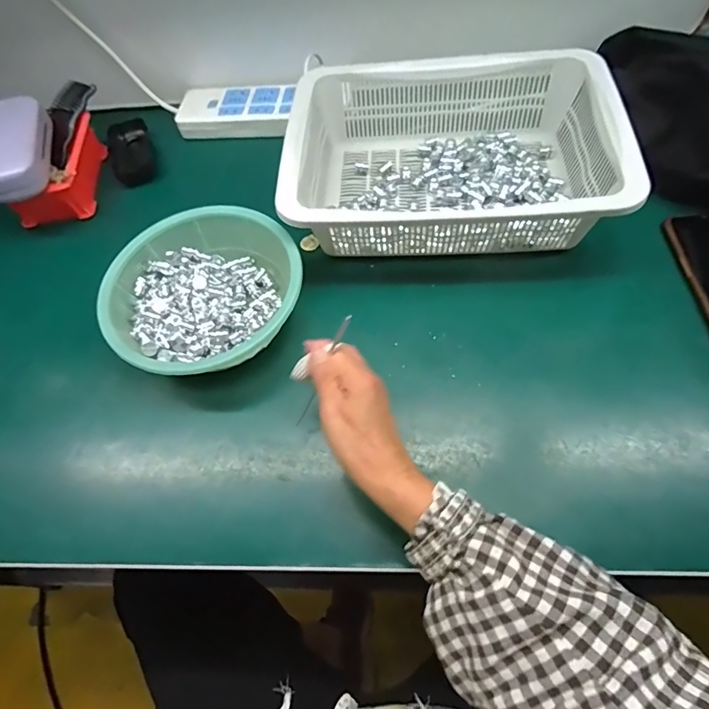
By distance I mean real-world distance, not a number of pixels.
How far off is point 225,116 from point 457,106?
30.3 centimetres

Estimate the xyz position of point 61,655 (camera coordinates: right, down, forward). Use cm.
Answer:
(-70.1, 72.3, 106.6)

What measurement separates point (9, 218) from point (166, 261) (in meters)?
0.282

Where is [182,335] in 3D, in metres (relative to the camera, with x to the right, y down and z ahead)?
(-0.168, -0.018, 0.438)

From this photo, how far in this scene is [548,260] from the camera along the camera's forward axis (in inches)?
18.39

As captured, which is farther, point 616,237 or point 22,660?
point 22,660

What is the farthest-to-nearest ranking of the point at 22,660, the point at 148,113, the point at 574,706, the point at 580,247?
the point at 22,660 > the point at 148,113 > the point at 580,247 > the point at 574,706

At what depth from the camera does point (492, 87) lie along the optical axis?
0.540 meters

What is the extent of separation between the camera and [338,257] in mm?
492

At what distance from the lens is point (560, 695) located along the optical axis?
241 millimetres

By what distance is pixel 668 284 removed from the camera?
0.432 metres

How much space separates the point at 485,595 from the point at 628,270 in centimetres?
35.4

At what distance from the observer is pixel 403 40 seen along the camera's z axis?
2.170ft

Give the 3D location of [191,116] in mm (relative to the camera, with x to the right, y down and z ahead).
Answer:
(-221, -323, 612)

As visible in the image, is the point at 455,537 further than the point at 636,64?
No

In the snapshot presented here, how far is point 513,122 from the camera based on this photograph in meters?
0.550

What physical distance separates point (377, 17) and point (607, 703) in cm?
77.5

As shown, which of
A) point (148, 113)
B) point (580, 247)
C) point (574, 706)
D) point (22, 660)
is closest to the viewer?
point (574, 706)

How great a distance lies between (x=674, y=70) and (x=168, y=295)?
61.4cm

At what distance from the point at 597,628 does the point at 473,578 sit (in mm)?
69

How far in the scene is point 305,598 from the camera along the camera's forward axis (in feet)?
2.888

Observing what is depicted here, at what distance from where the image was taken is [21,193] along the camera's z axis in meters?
0.507

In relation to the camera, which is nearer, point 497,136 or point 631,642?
point 631,642
